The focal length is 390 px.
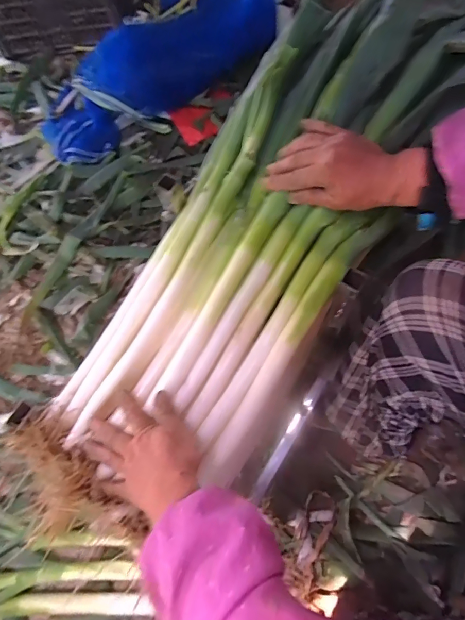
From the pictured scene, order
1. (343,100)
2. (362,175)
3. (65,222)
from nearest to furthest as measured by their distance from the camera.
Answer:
(362,175) < (343,100) < (65,222)

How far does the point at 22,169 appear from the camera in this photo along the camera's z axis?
1094 millimetres

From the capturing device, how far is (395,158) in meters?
0.40

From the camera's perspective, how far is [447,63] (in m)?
0.44

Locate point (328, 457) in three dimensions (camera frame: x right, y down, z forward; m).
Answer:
(0.190, 0.280, 0.757)

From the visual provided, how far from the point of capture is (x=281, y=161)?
456mm

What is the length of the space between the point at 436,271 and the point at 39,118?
1262mm

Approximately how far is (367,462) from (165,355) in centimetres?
48.8

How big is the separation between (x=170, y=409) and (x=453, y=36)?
0.55 meters

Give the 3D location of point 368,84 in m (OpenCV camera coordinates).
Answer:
(0.164, -0.269, 0.441)

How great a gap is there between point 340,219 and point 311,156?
8.1 cm

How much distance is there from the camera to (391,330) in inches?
17.73

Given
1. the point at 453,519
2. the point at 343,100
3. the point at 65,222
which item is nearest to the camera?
the point at 343,100

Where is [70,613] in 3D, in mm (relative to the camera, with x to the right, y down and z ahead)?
(-263, 499, 693)

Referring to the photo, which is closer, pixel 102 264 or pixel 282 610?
pixel 282 610

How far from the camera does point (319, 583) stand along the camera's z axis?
2.273ft

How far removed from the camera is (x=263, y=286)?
47.2 centimetres

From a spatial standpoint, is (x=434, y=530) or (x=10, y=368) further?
(x=10, y=368)

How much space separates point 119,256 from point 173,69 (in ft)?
2.03

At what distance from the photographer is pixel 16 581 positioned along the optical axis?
0.71m

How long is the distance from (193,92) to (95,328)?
0.79m

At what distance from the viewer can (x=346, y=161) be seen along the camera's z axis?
0.40 meters

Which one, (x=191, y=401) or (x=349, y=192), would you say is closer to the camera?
(x=349, y=192)
